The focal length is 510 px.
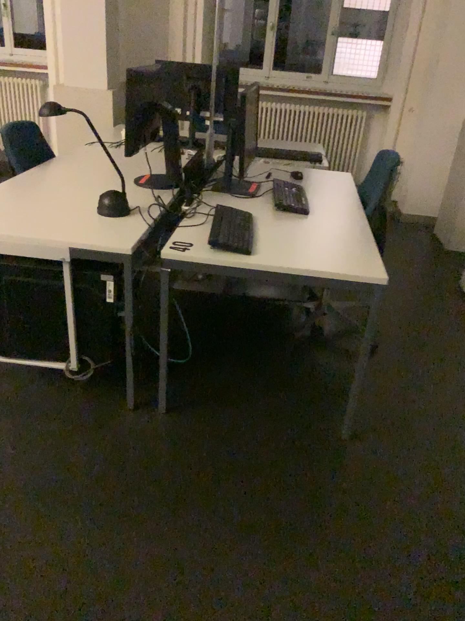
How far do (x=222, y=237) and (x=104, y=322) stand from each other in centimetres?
59

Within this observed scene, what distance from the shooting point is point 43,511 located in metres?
1.68

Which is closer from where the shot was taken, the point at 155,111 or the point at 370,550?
the point at 370,550

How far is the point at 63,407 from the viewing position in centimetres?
214

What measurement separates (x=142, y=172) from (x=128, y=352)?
1209mm

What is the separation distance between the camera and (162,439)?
6.68 ft

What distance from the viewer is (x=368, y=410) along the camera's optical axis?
7.56ft

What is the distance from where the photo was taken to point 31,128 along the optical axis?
2.71 m

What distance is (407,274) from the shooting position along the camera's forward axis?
375cm

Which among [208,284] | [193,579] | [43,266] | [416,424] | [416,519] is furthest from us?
[208,284]

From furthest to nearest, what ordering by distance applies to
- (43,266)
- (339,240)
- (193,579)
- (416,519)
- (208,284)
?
(208,284)
(339,240)
(43,266)
(416,519)
(193,579)

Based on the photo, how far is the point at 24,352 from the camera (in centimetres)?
213

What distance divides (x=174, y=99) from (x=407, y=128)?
2353 mm

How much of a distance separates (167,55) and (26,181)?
9.24 ft

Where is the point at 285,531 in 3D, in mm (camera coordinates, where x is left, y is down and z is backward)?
(-178, 745, -1687)

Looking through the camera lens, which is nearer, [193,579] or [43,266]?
[193,579]

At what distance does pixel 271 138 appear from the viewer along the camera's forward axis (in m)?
4.61

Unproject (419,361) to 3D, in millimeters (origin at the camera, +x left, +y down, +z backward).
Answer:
(-982, 302, -2693)

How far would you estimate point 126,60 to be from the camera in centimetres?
466

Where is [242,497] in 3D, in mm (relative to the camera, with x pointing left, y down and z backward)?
(-37, 677, -1802)

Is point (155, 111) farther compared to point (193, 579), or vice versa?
point (155, 111)

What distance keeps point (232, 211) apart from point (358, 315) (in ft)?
3.53

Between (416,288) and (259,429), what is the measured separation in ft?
6.32
